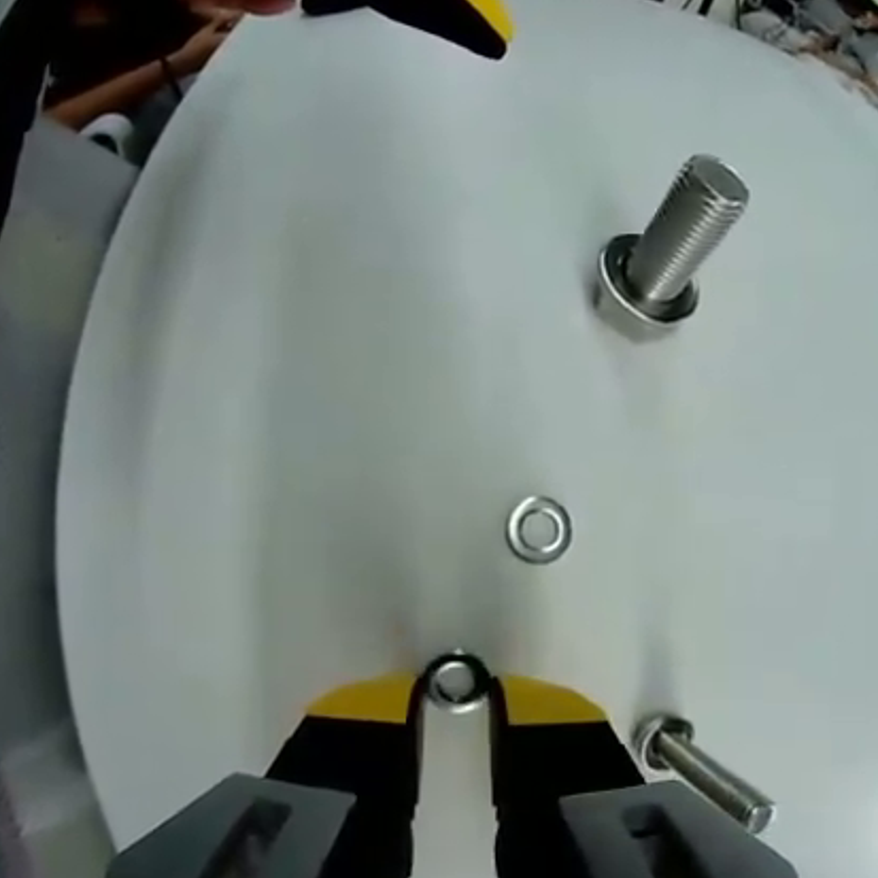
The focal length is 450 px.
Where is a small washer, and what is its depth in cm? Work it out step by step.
Location: (538, 547)
Edge pixels: (538, 496), (538, 564)
Apparent size = 564 - 496 = 68 px
Actual size ≈ 2.0 cm
Depth = focal length * actual size / apparent size = 450 * 2.0 / 68 = 13.2 cm
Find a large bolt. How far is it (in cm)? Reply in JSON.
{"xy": [647, 290], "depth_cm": 12.0}
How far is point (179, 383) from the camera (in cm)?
14.0
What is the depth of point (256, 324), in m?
0.143
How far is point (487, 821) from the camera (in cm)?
11.4
